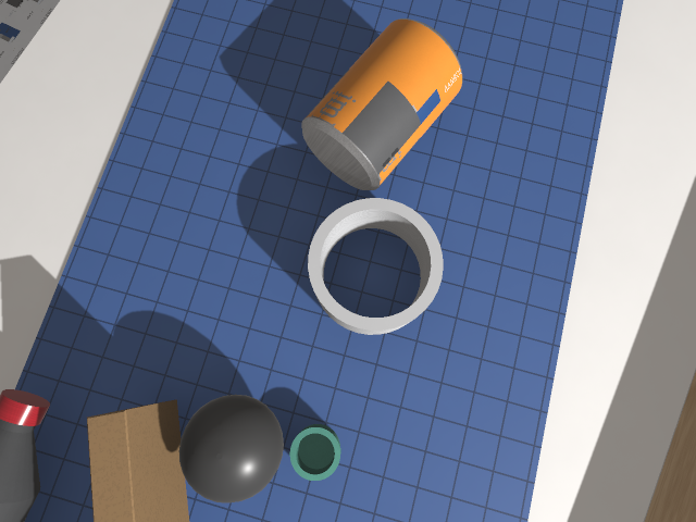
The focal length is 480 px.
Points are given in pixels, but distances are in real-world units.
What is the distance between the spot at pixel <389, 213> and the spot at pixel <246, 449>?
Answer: 18.1 cm.
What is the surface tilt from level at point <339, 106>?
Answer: 21°.
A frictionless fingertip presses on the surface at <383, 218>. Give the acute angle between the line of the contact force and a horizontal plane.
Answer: 0°.
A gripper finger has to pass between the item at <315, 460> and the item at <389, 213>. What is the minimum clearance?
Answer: 7.1 cm.
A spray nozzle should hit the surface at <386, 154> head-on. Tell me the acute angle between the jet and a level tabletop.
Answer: 32°.
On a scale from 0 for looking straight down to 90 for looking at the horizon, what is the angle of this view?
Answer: 12°.
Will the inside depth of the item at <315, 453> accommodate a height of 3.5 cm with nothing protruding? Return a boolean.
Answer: False
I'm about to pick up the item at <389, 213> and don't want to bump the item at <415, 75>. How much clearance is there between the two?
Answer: 1.3 cm.
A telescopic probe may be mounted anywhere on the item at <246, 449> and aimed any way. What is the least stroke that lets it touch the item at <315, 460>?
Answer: 0.6 cm.
